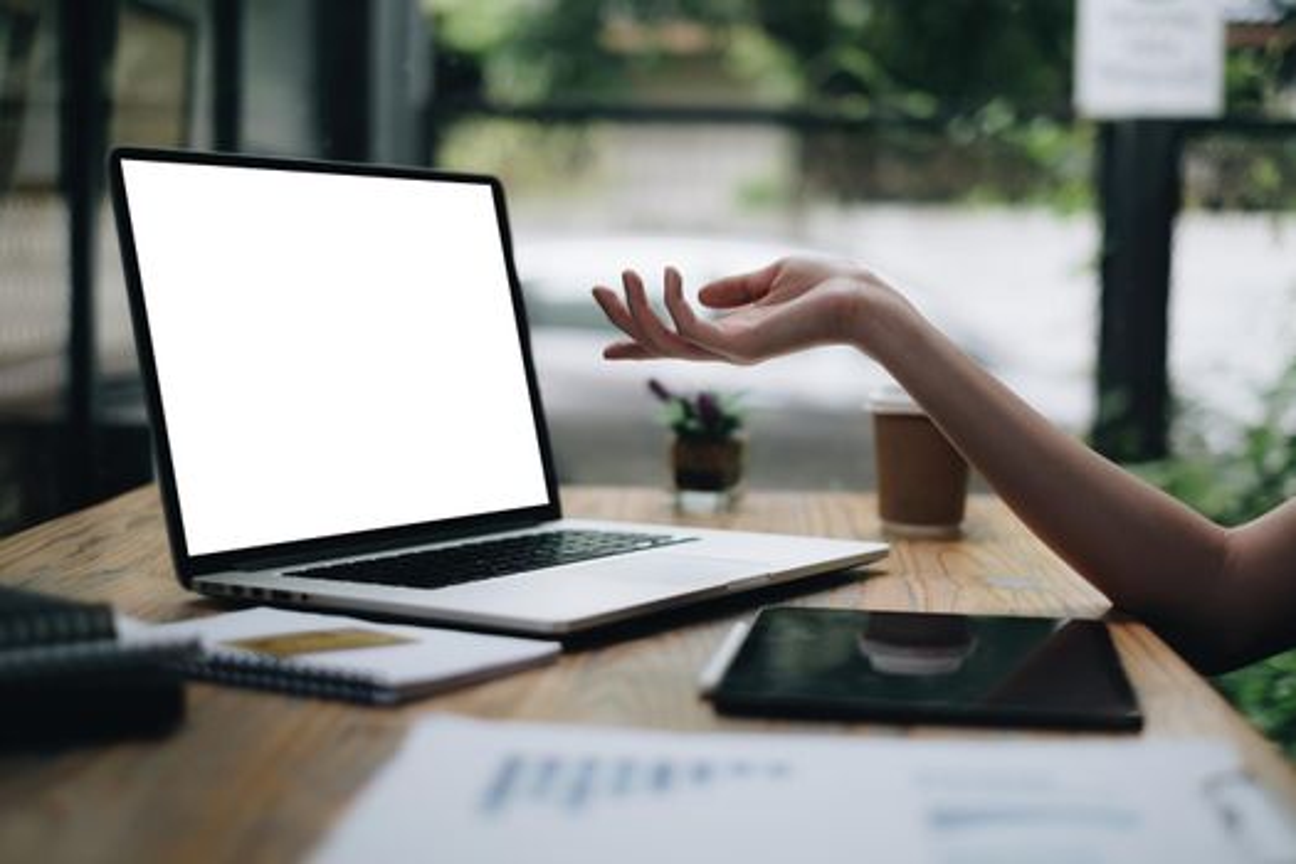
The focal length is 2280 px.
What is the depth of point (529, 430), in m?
1.64
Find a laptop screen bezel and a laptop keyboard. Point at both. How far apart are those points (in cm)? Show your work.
Laptop screen bezel: pixel (159, 411), depth ≈ 136.0 cm
Laptop keyboard: pixel (487, 556), depth ≈ 144.9 cm
Difference in the image plane ≈ 21.0 cm
Depth difference = 144.9 - 136.0 = 8.9 cm
Straight-line distance = sqrt(difference in the image plane^2 + depth difference^2) = sqrt(21.0^2 + 8.9^2) = 22.8 cm
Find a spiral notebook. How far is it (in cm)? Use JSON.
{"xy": [349, 652], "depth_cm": 118.8}
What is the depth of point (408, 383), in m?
1.54
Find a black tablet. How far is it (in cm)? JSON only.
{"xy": [929, 667], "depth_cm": 119.4}
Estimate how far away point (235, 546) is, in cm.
138.5
